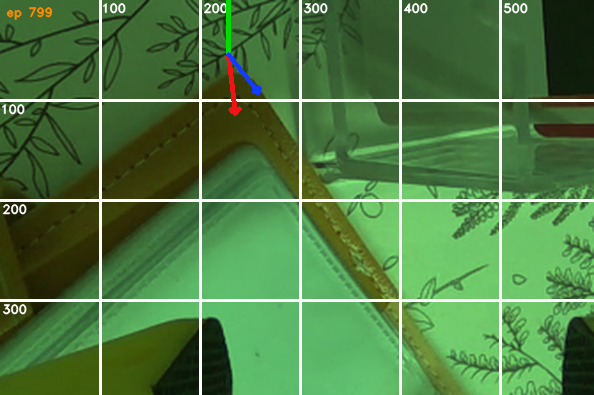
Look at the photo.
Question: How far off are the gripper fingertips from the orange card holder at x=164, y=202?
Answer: roughly 1.9in

